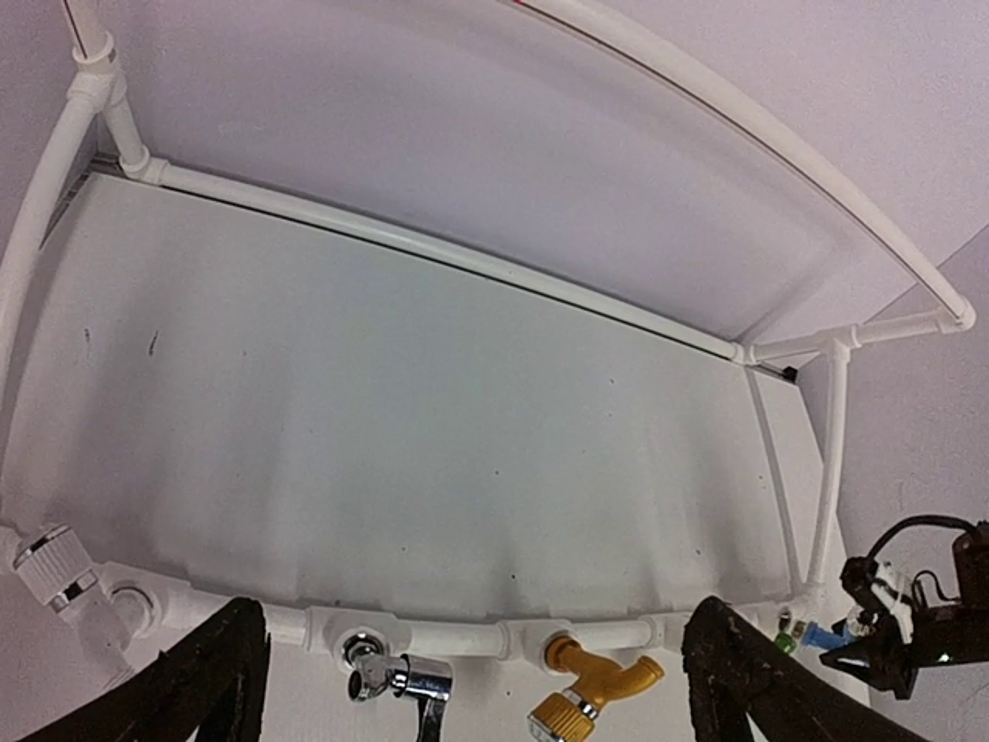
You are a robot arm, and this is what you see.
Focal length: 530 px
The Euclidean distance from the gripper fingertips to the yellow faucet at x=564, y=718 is 0.248 meters.
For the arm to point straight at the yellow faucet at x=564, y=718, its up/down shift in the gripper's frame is 0.226 meters down.
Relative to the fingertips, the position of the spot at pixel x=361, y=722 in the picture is lower.
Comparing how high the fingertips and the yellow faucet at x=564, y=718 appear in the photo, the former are higher.
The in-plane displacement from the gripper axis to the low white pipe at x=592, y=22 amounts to 0.057 meters to the right and 0.147 meters up.
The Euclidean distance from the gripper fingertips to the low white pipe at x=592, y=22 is 0.273 meters.
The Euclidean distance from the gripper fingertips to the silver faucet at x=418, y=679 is 0.225 meters.
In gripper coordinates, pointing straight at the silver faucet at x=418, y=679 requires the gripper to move down.
